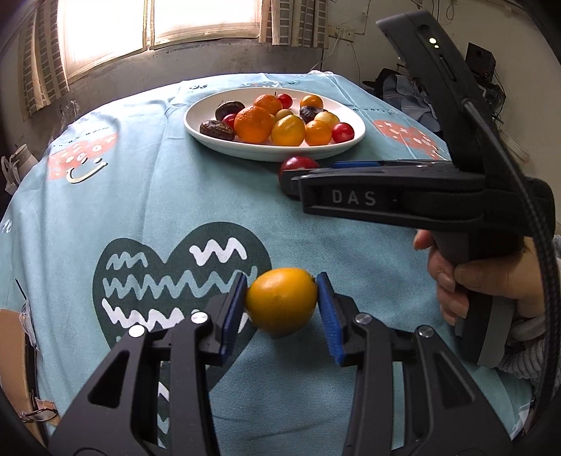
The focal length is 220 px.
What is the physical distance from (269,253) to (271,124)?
0.15 m

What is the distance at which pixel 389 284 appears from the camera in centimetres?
14.5

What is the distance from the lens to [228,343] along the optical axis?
7.1 centimetres

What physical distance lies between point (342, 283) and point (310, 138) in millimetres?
172

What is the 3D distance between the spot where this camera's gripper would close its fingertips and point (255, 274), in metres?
0.02

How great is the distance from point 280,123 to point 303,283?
0.608 feet

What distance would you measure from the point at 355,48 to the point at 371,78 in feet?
0.83

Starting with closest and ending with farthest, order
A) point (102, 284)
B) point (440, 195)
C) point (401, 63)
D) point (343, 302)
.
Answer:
point (440, 195), point (343, 302), point (102, 284), point (401, 63)

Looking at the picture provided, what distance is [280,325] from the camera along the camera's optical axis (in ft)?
0.33

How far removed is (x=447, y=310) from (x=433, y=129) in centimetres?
100.9

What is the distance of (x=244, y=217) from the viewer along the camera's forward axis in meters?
0.18

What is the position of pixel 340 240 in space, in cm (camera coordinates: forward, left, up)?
(17.1, -4.9, -1.5)

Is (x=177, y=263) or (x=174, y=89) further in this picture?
(x=174, y=89)

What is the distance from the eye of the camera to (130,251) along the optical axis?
0.474 ft

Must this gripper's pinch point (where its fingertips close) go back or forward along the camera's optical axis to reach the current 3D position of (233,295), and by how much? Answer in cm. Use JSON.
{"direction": "back", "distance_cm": 3.6}

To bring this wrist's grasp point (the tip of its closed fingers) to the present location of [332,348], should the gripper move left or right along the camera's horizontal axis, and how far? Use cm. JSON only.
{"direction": "right", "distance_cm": 2.1}

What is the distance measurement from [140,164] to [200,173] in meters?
0.09

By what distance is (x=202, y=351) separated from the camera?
6.3 centimetres

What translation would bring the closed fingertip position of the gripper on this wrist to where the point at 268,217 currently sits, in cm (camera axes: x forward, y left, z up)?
(5.2, 1.0, 3.9)

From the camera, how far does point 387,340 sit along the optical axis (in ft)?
0.20

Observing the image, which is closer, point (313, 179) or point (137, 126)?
point (313, 179)

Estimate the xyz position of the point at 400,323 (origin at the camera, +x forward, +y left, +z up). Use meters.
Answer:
(0.123, -0.085, -0.071)

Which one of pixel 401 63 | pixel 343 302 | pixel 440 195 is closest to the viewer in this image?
pixel 440 195

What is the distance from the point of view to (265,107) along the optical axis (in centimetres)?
28.4

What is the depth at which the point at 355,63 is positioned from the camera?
101.2cm

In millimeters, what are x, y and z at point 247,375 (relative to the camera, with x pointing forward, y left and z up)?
(100, 19, -88)

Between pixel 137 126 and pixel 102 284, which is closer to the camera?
pixel 102 284
